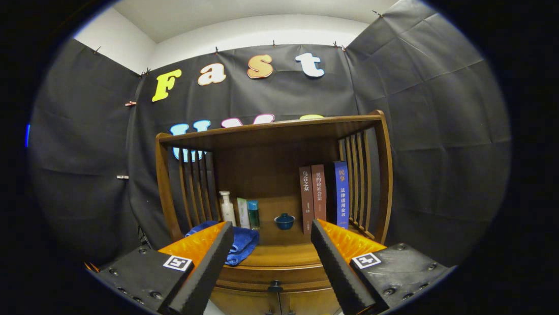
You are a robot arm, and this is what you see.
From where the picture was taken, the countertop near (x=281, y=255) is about 38 cm away.
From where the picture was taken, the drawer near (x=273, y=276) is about 30 cm away.
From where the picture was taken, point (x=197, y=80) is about 108 cm away.
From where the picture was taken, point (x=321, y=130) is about 42 cm away.
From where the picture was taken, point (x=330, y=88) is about 113 cm away.
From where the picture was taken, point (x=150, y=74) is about 103 cm away.
